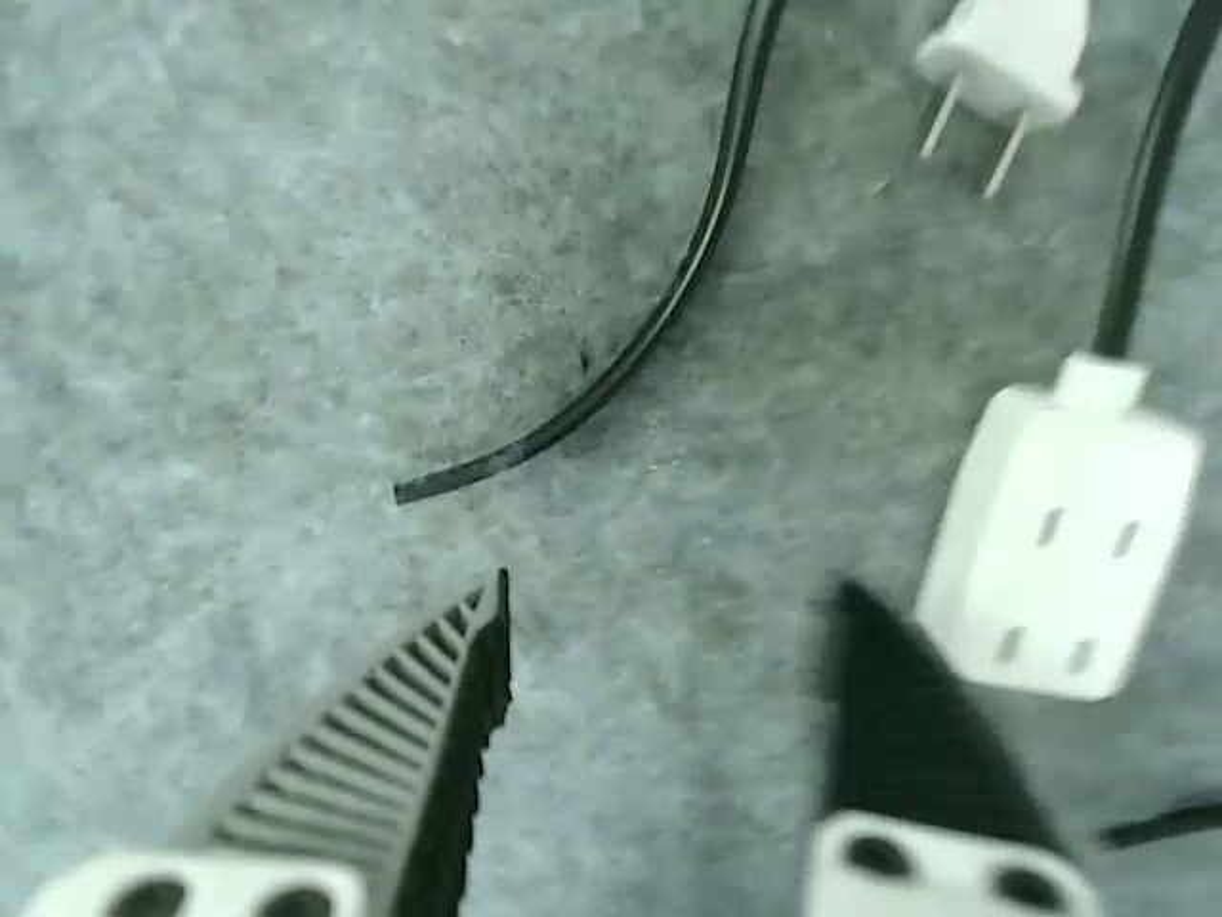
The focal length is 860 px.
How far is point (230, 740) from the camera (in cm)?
16.3
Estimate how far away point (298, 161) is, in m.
0.140
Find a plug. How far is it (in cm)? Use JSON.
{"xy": [1072, 495], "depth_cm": 13.5}
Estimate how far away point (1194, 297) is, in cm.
15.0
